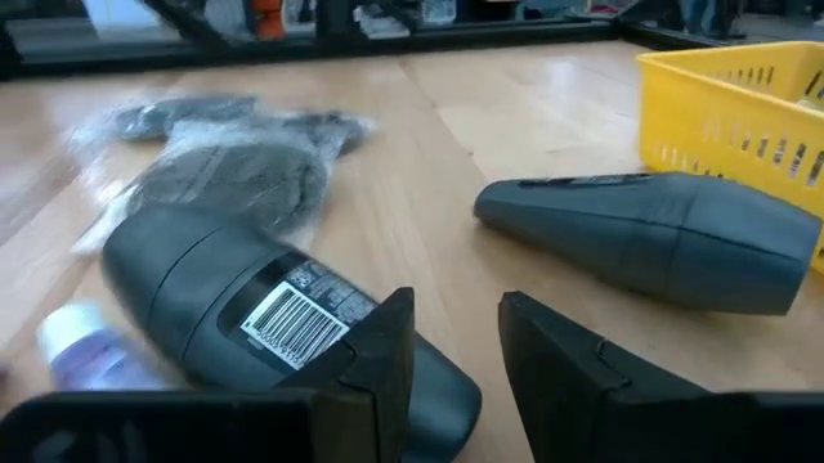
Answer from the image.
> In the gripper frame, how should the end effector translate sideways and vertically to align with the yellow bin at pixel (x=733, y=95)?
The sideways and vertical offset from the gripper's axis to the yellow bin at pixel (x=733, y=95) is 11.2 centimetres to the right and 4.9 centimetres up.
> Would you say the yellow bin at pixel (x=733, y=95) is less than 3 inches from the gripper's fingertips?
no
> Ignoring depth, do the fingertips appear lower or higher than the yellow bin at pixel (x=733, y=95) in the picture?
The fingertips are lower in the picture.
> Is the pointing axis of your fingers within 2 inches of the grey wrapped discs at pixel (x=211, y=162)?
no
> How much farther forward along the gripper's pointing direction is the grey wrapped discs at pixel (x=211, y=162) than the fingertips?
The grey wrapped discs at pixel (x=211, y=162) is 11.0 centimetres ahead.
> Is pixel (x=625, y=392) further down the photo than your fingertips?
Yes.
